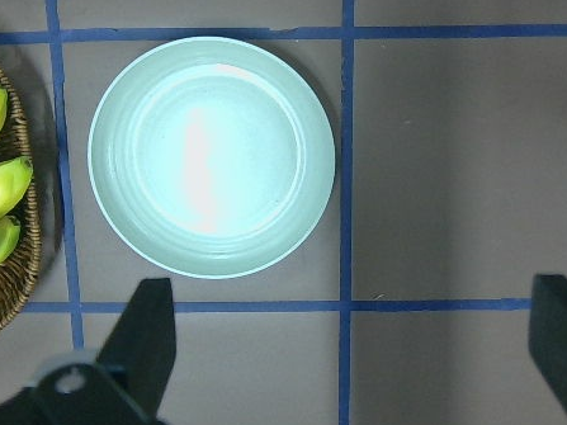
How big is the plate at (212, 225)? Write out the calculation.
Actual size ≈ 19.9 cm
Opposite edges: (88, 157), (335, 157)
Size in the image = 335 - 88 = 247 px
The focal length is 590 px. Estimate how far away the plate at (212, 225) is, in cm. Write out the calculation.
Depth = focal length × actual size / size in the image = 590 × 19.9 / 247 = 47.5 cm
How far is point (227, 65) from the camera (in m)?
0.48
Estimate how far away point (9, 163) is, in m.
0.45
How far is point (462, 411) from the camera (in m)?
0.55
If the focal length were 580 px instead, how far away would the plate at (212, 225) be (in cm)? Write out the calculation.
Depth = focal length × actual size / size in the image = 580 × 19.9 / 247 = 46.7 cm
